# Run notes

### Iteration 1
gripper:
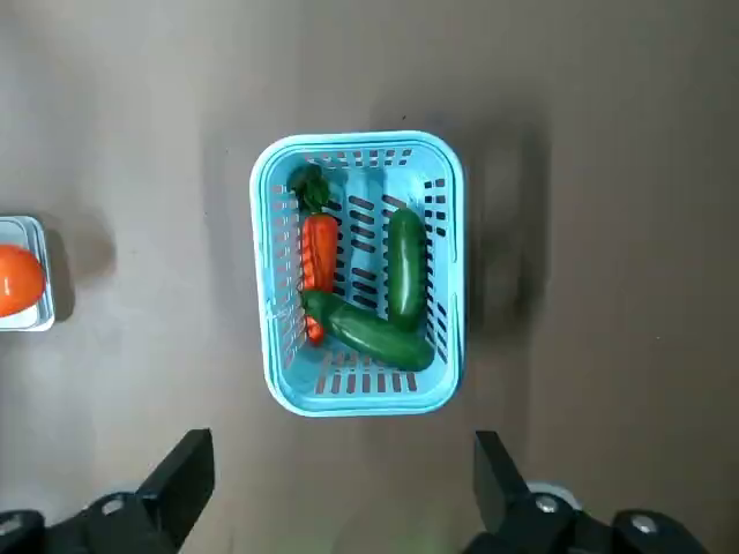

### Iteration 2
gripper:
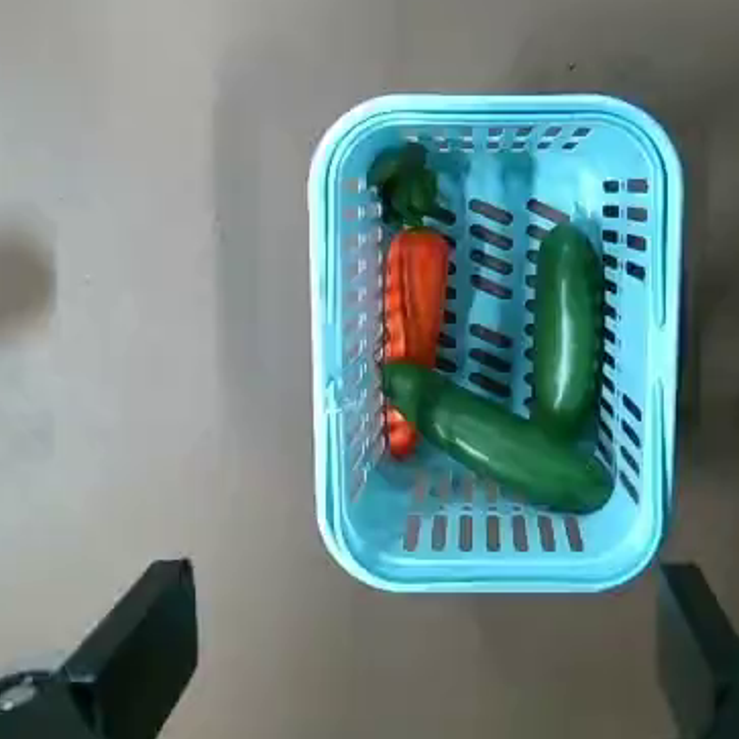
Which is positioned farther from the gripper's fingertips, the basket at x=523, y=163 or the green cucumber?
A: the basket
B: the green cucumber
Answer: A
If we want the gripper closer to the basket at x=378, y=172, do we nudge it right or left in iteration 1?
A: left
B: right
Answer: B
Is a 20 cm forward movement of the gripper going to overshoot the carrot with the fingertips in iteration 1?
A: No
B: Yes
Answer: A
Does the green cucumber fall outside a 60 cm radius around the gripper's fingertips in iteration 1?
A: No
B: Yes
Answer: A
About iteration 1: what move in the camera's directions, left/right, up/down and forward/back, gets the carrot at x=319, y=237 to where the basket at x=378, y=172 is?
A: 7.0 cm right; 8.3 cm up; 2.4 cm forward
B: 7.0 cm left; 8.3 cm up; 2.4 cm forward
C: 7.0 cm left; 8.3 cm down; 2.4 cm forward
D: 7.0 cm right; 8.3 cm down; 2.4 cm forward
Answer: A
